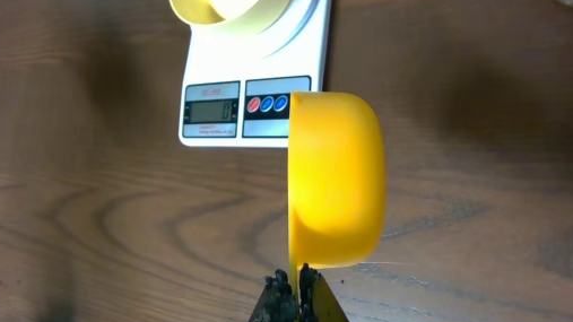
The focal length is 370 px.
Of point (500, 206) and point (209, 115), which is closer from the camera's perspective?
point (500, 206)

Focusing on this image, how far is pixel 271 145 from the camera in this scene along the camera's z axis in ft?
1.094

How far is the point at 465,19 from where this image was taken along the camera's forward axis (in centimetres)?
29.7

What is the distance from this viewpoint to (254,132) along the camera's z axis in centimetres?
34.2

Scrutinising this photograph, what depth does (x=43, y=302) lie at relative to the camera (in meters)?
0.439

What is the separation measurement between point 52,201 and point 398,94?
44.4 cm

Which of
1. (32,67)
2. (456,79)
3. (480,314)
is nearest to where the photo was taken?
(480,314)

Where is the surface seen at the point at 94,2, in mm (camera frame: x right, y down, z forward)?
(-275, -226, 529)

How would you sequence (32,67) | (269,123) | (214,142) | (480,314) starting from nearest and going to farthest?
(480,314) → (269,123) → (214,142) → (32,67)

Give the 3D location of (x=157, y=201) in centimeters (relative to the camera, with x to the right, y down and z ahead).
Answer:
(-13.9, 4.4, 39.5)

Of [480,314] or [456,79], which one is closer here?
[480,314]

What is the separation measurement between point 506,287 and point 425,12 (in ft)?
0.734

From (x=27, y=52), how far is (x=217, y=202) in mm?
458

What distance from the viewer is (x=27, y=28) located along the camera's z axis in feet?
1.959

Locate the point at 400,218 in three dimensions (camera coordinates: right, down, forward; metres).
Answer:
(0.089, 0.045, 0.284)

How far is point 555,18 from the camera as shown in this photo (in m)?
0.269

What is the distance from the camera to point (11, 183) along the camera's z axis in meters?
0.521

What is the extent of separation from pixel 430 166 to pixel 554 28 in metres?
0.132

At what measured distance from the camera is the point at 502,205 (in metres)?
0.257

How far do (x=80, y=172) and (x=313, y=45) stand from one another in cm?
33.4

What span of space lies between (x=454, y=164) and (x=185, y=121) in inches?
10.07

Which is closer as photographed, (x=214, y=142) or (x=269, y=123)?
(x=269, y=123)

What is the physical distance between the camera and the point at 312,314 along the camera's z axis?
0.232 ft
